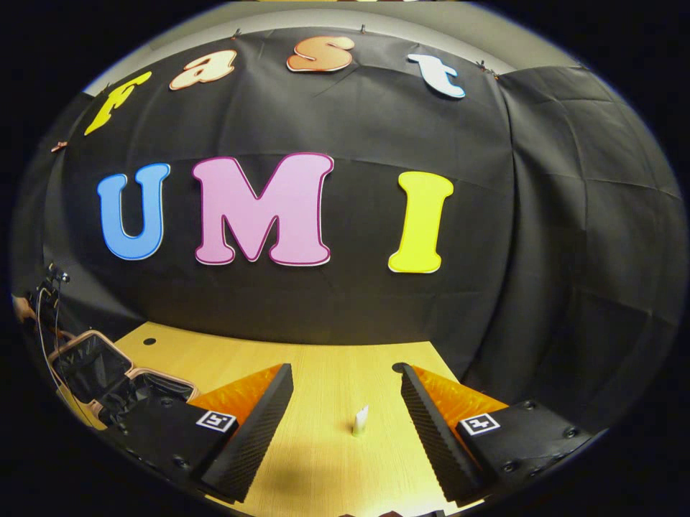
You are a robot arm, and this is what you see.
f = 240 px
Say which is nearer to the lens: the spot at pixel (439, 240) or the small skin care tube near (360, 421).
The small skin care tube near (360, 421)
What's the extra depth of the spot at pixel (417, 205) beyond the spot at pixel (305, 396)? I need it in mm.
111 mm
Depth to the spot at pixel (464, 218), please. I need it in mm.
595 mm
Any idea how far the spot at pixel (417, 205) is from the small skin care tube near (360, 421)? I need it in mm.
574 mm
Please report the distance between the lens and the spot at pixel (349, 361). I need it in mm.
610 mm
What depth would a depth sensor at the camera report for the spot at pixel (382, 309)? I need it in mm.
633 mm
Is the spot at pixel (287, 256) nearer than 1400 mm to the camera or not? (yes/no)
Yes
